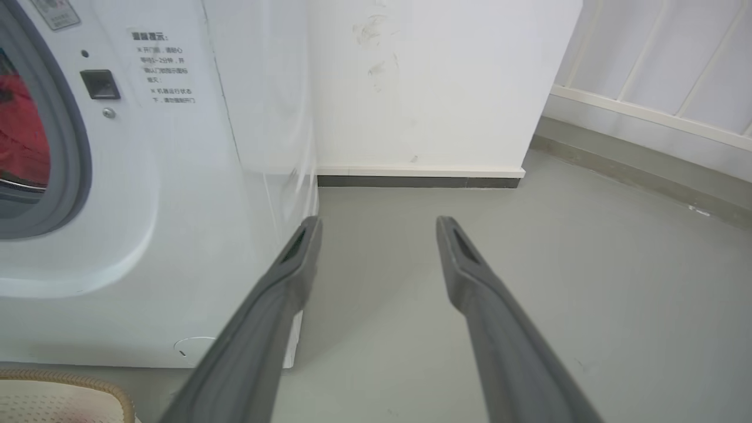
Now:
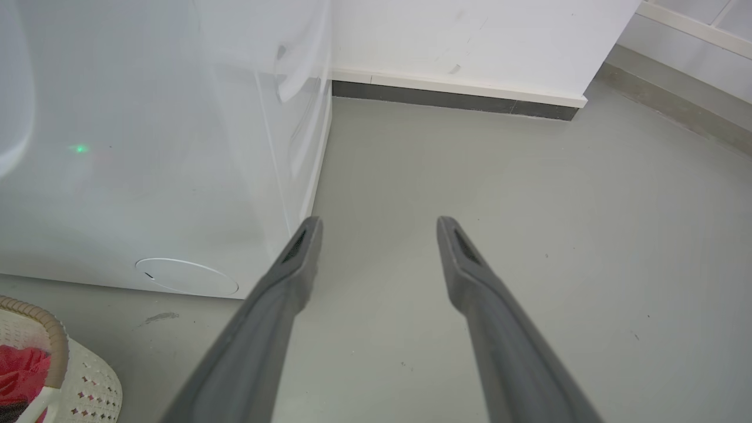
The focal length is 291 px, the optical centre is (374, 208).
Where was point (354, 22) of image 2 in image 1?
[332, 133]
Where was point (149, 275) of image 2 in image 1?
[182, 353]
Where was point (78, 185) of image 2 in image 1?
[150, 284]
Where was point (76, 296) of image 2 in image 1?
[110, 378]
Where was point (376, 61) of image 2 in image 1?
[352, 159]
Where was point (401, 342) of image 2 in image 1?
[387, 392]
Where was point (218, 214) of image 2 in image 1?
[243, 296]
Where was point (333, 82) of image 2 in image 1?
[318, 176]
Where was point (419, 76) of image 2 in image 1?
[387, 166]
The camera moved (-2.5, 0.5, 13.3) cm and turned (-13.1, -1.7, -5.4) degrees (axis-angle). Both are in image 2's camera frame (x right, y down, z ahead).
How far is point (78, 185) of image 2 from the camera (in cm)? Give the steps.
Same point in image 1: (150, 284)
Lens distortion: too large to triangulate
Estimated depth ≈ 21.8 cm
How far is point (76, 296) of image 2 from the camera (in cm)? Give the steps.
Same point in image 1: (110, 378)
Lens distortion: too large to triangulate
Estimated depth ≈ 39.6 cm
